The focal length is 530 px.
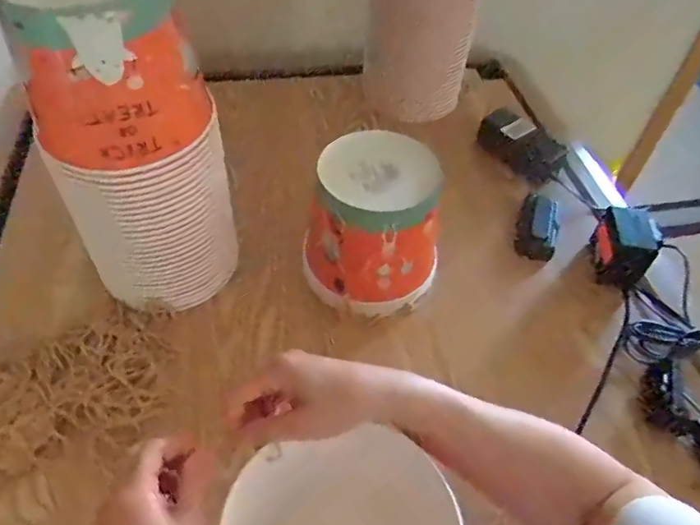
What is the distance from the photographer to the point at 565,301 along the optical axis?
0.658 metres

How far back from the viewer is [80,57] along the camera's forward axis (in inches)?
14.91

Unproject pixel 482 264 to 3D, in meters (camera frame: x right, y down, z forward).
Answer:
(0.175, 0.003, 0.698)

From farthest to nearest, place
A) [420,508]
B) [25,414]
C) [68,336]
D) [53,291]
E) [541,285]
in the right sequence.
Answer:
[541,285], [53,291], [68,336], [25,414], [420,508]

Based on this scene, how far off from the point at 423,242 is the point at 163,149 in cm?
28.2

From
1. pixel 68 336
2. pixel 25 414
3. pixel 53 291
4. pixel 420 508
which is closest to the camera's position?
pixel 420 508

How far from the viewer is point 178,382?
54.1 cm

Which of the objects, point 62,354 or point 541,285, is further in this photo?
point 541,285

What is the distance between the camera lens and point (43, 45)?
1.240ft

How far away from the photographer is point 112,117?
1.355 ft

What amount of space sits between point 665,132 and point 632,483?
1.107 meters

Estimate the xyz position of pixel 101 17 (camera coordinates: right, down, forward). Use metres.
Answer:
(-0.175, -0.172, 0.365)

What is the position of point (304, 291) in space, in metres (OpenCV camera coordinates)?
(-0.055, 0.035, 0.633)

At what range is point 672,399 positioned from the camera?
1.783ft

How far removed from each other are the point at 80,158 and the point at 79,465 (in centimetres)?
28.4

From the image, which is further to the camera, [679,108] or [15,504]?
[679,108]

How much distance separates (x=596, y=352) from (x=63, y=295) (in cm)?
63.9

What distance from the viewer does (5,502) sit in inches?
18.32

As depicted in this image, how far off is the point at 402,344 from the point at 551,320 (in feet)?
0.644

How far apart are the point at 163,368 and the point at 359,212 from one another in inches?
10.30

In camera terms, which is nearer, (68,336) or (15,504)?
(15,504)

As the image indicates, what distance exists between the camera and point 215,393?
21.43 inches

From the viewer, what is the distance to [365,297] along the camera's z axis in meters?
0.591
